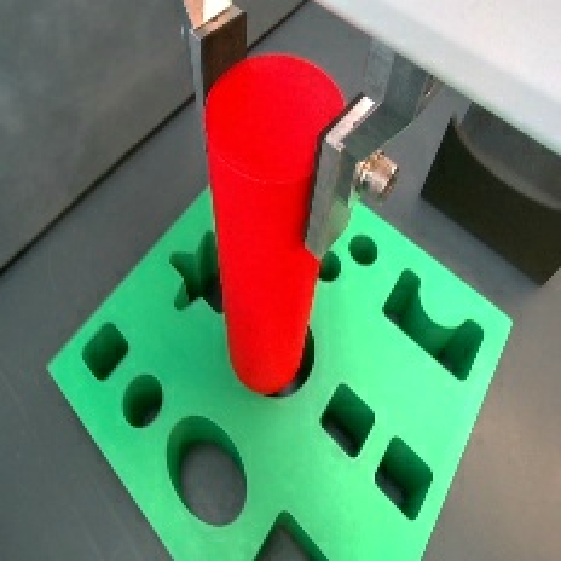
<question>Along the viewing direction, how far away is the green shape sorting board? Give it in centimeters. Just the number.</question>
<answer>22.8</answer>
